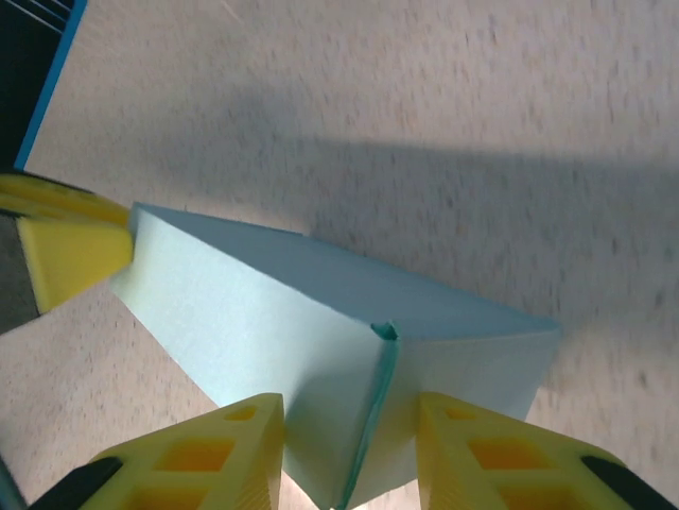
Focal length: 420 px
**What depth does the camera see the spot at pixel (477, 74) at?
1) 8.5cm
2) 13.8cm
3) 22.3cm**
3

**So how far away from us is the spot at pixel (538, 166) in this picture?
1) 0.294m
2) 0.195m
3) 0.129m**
2

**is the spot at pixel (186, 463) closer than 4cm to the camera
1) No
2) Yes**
1

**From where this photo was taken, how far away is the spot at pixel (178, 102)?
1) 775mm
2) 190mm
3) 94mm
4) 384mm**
4

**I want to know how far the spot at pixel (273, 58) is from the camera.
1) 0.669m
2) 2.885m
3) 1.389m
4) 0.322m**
4

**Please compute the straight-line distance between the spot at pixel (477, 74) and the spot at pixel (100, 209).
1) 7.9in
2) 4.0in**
1

